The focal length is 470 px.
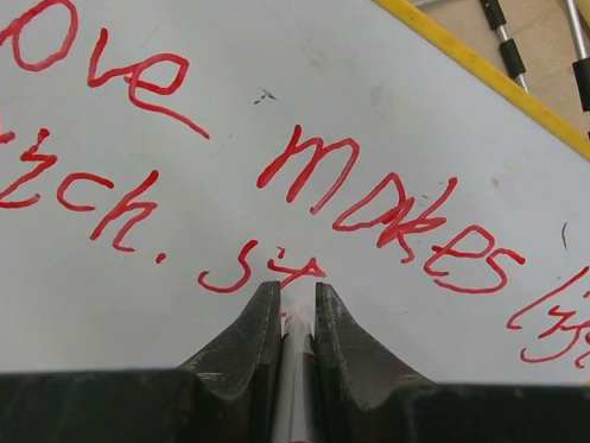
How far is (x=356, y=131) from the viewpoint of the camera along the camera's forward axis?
17.1cm

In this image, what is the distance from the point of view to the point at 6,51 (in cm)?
15.8

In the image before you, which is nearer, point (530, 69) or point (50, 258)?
point (50, 258)

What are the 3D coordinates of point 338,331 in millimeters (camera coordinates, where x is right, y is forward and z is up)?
(10, 104, -25)

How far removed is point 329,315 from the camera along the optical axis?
0.116m

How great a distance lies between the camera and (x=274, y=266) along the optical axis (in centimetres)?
19.7

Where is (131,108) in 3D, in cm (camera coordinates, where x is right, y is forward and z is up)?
(-5.8, 16.7, 4.0)

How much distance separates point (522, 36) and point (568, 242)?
0.696 feet

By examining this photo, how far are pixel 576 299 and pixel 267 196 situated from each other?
0.483 ft

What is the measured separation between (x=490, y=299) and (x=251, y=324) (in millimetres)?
140

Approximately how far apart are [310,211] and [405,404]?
14.8cm

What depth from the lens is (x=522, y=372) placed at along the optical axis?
0.225m

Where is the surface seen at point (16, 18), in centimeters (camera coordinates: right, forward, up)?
(-9.1, 15.4, 6.6)

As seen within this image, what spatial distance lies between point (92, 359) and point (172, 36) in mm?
146

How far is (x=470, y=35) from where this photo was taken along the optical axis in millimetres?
334

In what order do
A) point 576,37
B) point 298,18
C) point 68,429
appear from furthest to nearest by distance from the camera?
point 576,37
point 298,18
point 68,429

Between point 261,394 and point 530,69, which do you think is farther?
point 530,69

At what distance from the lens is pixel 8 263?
19.3 cm

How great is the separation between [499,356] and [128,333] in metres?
0.174

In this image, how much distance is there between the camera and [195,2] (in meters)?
0.152

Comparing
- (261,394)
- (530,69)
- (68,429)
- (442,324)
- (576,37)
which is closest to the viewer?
(68,429)

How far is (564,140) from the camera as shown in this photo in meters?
0.172

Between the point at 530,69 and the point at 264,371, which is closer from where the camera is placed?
the point at 264,371
